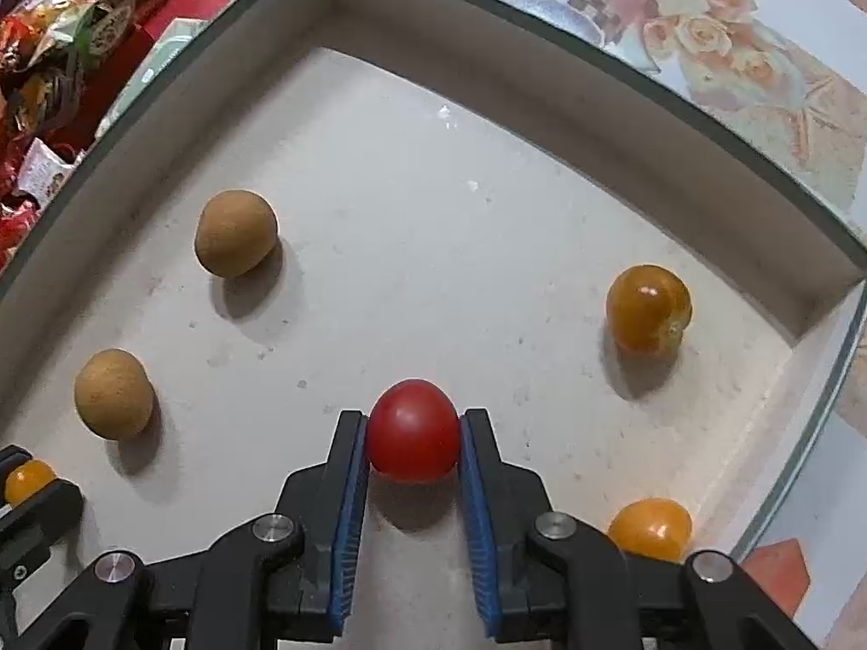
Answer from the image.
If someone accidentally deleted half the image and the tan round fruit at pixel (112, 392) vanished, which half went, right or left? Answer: left
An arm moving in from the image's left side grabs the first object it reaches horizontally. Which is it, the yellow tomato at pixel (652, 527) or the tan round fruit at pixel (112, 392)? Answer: the tan round fruit
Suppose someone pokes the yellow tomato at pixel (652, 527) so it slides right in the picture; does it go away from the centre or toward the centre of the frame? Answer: away from the centre
